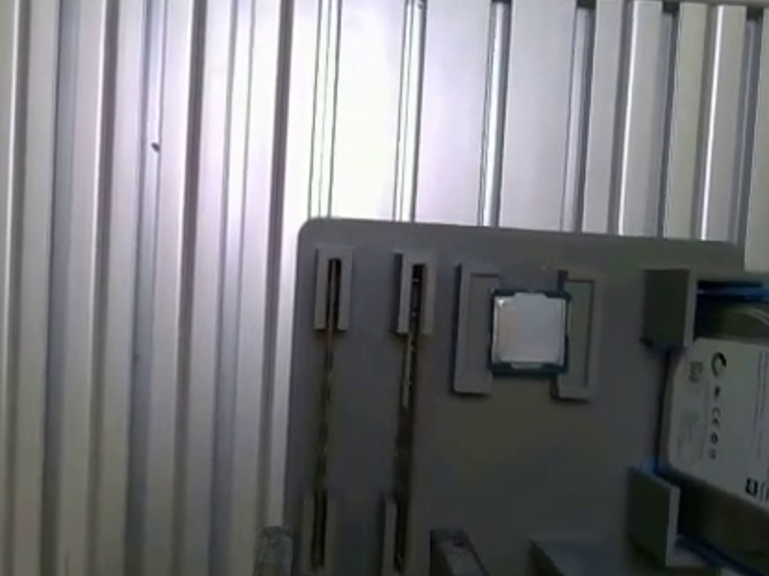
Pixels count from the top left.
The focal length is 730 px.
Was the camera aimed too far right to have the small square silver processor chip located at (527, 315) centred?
No.
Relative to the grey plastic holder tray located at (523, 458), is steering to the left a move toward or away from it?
Away from.
